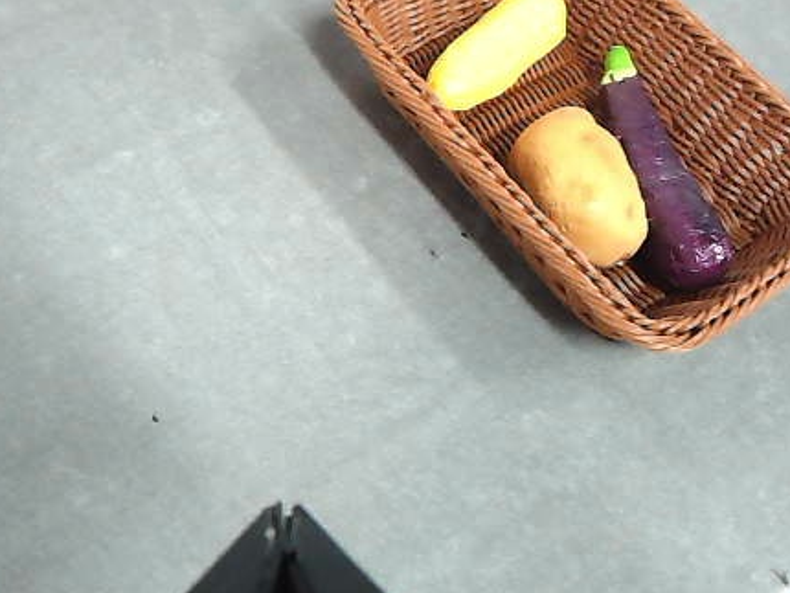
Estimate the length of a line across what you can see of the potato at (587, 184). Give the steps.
Real size ≈ 9.0 cm
Endpoints: (533, 123), (640, 245)
Size in pixels = sqrt((640 - 533)^2 + (245 - 123)^2) = 162 px
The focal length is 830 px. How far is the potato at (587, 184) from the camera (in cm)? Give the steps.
Depth = focal length * real size / size in pixels = 830 * 9.0 / 162 = 46.1 cm
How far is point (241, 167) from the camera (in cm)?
50.8
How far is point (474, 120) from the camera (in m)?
0.519
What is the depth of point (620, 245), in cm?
44.4
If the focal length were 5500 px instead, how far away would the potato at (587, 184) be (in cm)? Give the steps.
Depth = focal length * real size / size in pixels = 5500 * 9.0 / 162 = 305.6 cm
